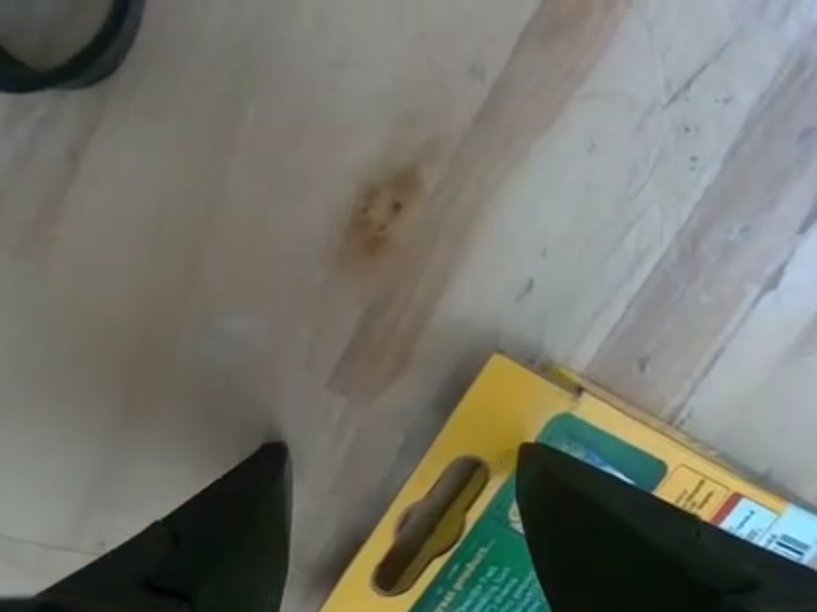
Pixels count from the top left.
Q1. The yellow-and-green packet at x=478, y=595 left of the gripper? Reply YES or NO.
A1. NO

